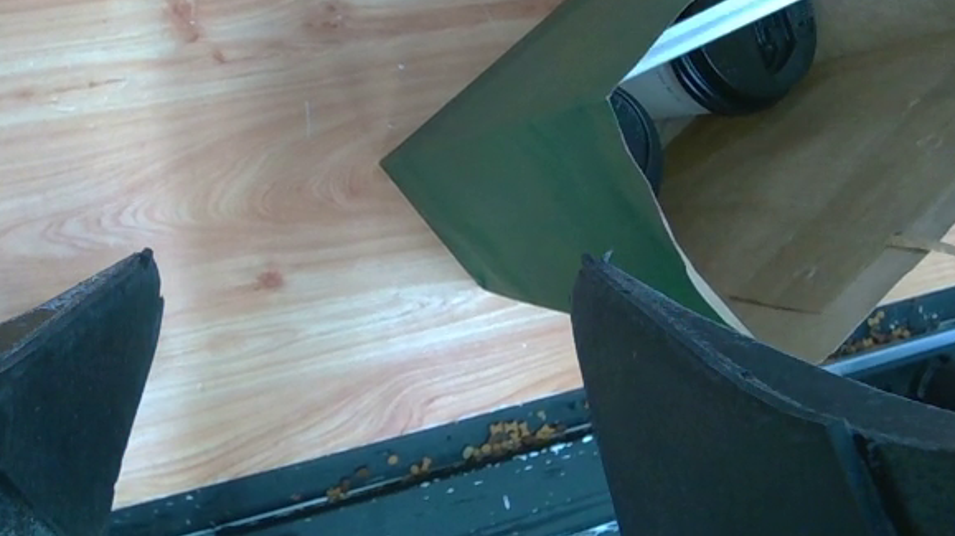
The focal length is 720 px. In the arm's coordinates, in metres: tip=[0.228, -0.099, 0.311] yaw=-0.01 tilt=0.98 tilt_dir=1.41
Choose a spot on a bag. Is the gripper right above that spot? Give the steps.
Bag: pixel (861, 164)
Where the gripper would land: (256, 248)
Offset right in the picture ~ 0.222 m
Offset up in the picture ~ 0.039 m
Picture right, in the arm's axes = (cos(yaw), sin(yaw)) = (cos(-0.01), sin(-0.01)) = (1.000, -0.010)
Picture up, in the arm's axes = (-sin(yaw), cos(yaw)) = (0.010, 1.000)
Move = offset right * picture right + offset up * picture up = 0.222 * (1.000, -0.010) + 0.039 * (0.010, 1.000) = (0.222, 0.037) m
Goal = tip + move = (0.228, -0.099) + (0.222, 0.037) = (0.450, -0.062) m
Length of the move = sqrt(0.222**2 + 0.037**2) = 0.225 m
Lined up (within 0.02 m)? 0.225 >= 0.02, so no
